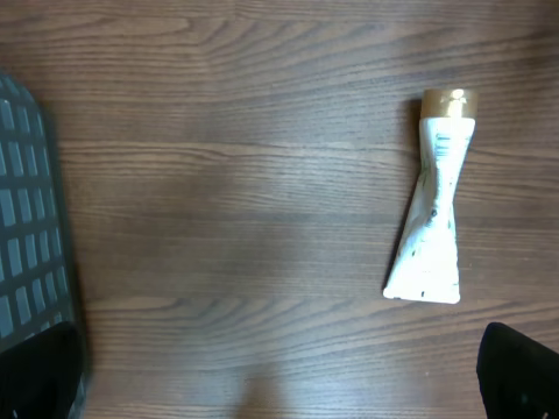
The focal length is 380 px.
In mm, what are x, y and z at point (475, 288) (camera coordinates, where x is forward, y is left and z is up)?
(404, -209, -84)

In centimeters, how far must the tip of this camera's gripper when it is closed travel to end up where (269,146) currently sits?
31.0

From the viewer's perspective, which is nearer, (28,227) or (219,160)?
(28,227)

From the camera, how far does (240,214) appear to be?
15.48 inches

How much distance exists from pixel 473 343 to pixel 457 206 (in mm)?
151

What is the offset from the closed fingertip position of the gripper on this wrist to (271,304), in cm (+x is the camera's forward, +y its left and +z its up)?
(30.6, 0.6, -6.7)

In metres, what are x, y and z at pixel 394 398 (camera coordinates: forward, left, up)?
(0.412, -0.125, -0.207)

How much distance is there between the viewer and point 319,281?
15.76 inches

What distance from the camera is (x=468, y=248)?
0.401 meters

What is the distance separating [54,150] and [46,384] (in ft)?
1.167

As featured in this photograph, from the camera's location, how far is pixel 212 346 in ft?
1.326

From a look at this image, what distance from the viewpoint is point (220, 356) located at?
1.329 ft

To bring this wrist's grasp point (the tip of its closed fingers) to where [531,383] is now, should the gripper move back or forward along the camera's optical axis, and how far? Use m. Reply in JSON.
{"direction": "back", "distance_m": 0.021}

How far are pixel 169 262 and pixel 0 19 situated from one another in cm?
29.9

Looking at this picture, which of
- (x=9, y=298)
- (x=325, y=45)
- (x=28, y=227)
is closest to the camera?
(x=9, y=298)

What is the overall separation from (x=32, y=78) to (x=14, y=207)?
172 millimetres

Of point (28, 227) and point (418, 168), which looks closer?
point (28, 227)

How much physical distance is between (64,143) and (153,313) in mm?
199

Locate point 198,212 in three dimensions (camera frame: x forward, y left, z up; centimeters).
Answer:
(39.2, 8.4, -0.3)

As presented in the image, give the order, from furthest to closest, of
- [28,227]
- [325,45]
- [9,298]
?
1. [325,45]
2. [28,227]
3. [9,298]

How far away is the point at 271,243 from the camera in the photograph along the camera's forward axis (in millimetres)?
396

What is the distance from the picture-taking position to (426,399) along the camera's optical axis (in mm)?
413

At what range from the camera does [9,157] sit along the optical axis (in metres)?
0.285

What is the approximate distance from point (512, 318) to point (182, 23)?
1.523 ft

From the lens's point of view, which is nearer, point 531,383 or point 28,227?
point 531,383

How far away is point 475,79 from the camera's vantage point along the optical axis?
38.7cm

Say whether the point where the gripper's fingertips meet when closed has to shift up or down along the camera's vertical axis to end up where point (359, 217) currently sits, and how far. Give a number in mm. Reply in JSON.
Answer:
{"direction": "up", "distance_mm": 26}
